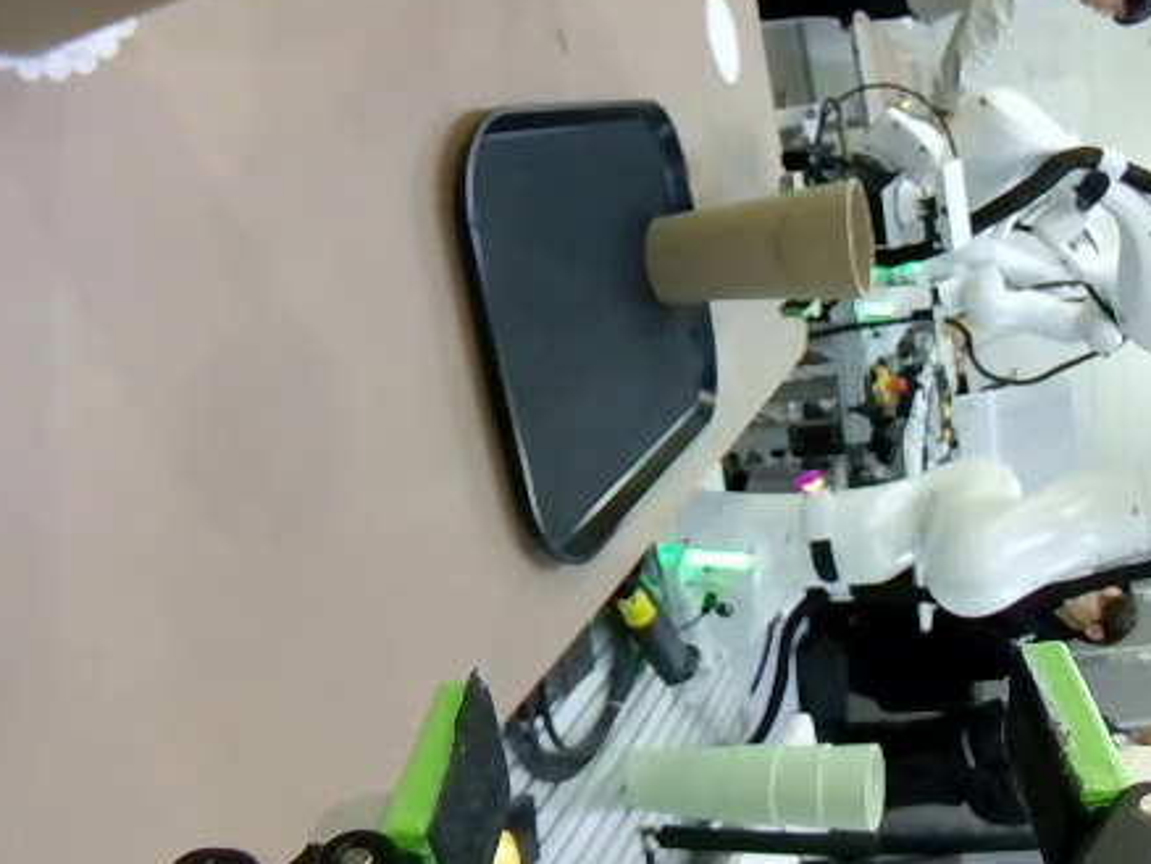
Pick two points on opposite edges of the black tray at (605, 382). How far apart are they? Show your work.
Actual size ≈ 26.2 cm
Edges: (558, 106), (624, 513)
Size in the image = sqrt((624 - 558)^2 + (513 - 106)^2) = 412 px
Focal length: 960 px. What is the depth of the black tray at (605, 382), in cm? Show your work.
Distance = focal length * actual size / size in the image = 960 * 26.2 / 412 = 61.0 cm
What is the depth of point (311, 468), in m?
0.36
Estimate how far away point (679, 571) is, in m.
1.06
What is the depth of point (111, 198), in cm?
27.6
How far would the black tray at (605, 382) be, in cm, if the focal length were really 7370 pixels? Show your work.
Distance = focal length * actual size / size in the image = 7370 * 26.2 / 412 = 468.7 cm
